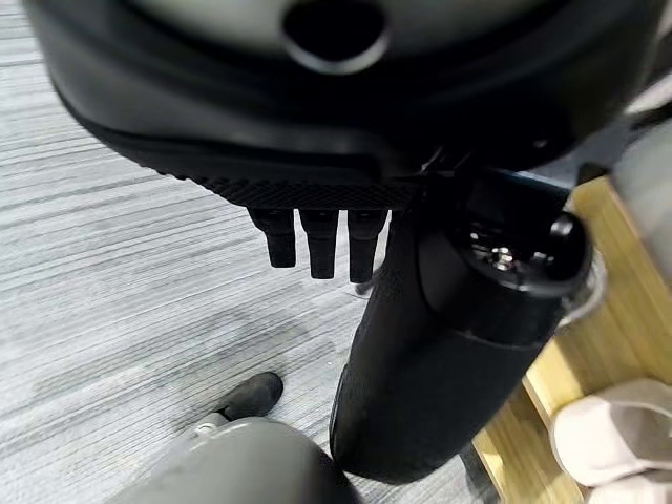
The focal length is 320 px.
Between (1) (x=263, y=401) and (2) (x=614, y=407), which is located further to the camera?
(1) (x=263, y=401)

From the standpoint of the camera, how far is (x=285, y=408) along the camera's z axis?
56.1 cm

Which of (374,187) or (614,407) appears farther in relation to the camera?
(614,407)

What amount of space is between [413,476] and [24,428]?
2.132 feet

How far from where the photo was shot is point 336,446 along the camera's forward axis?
10.2 cm

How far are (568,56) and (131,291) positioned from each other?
63.1cm

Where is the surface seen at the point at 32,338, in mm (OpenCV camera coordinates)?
(-485, 116, 482)

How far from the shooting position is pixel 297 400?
57.0cm

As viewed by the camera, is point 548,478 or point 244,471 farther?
point 548,478

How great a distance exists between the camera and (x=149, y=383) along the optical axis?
0.513 m

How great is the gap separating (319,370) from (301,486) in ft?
1.690

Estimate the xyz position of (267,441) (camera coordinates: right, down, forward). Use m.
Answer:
(-0.029, 0.062, 0.111)

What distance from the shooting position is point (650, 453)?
35.6 cm

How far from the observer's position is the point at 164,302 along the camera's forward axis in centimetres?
54.0

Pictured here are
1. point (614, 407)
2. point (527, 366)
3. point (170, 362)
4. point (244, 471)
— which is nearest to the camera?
point (527, 366)

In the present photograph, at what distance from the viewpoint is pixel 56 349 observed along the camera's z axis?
48.9 centimetres

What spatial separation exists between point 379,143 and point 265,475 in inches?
4.00

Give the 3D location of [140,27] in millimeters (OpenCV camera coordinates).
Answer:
(-26, -29, 40)

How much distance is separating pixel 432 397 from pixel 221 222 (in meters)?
0.597

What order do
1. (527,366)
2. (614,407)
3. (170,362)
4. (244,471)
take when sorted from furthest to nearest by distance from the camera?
(170,362)
(614,407)
(244,471)
(527,366)

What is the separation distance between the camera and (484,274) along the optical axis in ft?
0.160

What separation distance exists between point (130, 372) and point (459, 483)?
627mm

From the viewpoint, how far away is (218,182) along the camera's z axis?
7.2cm
